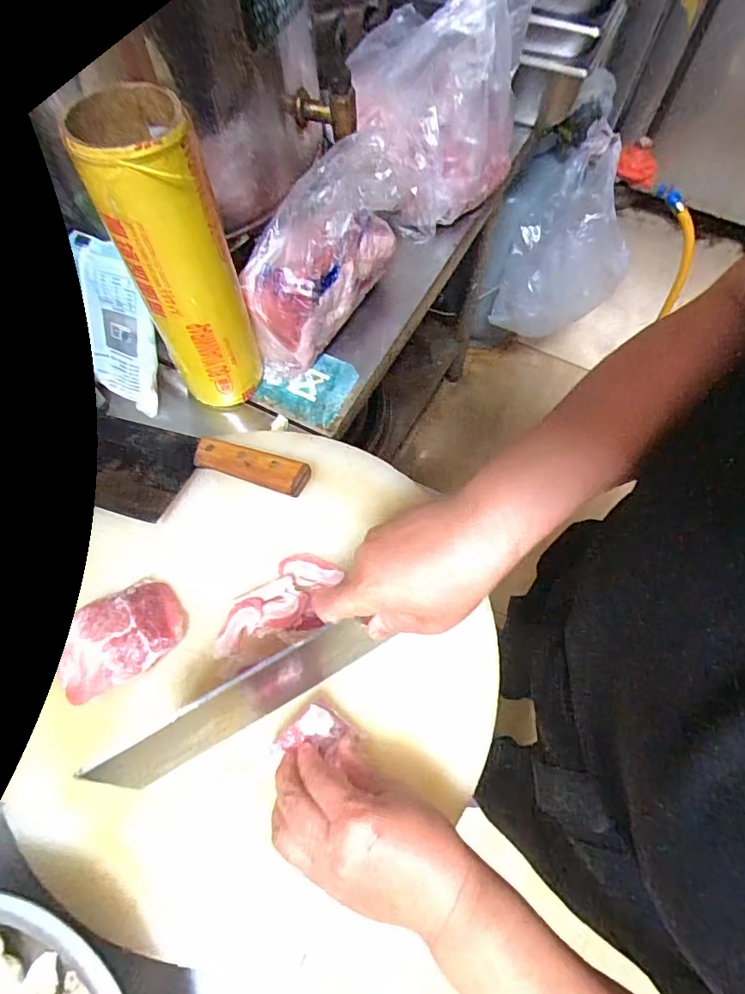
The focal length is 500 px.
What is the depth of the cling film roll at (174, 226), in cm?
44.8
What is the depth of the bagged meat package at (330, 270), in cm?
53.8
